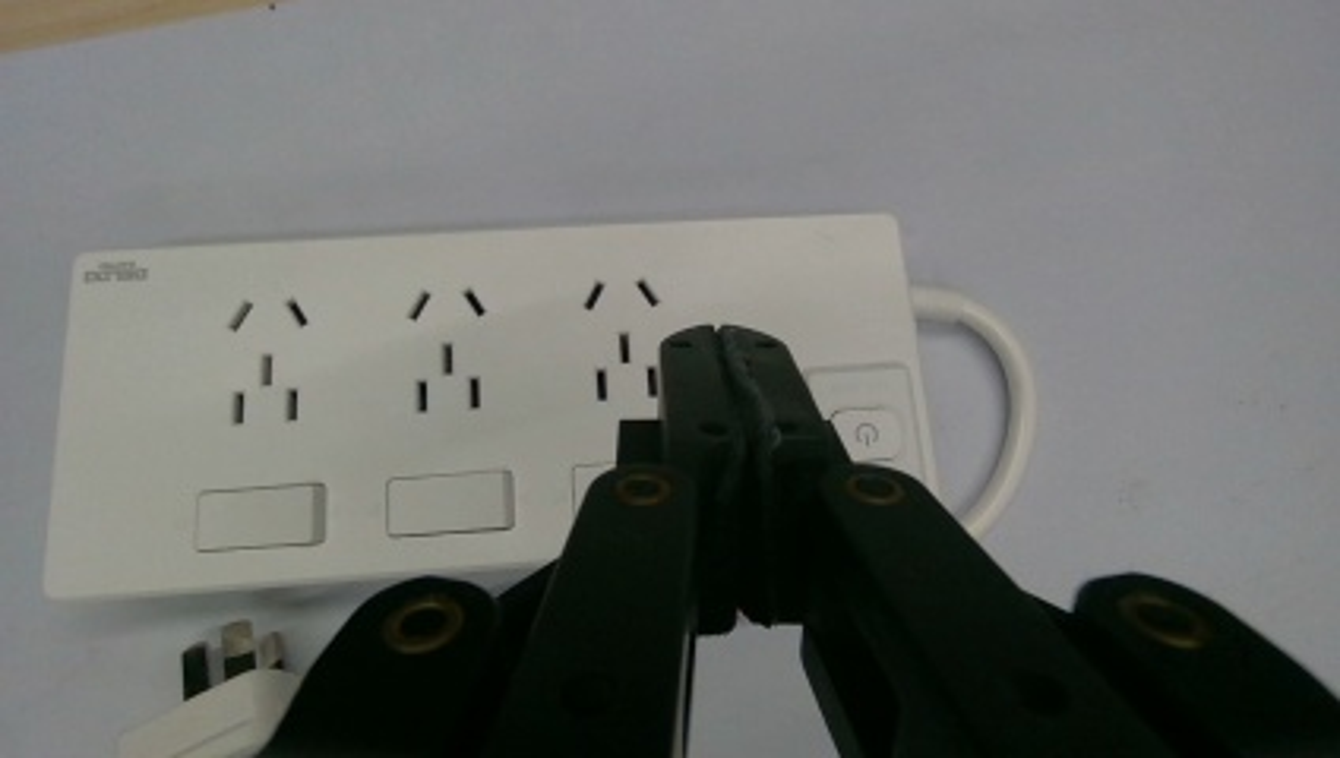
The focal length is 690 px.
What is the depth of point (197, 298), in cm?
16.9
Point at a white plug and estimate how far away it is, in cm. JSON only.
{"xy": [219, 724], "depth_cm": 14.2}
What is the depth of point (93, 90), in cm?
20.3
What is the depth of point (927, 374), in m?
0.200
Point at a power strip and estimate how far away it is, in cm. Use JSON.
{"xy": [346, 402], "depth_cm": 16.6}
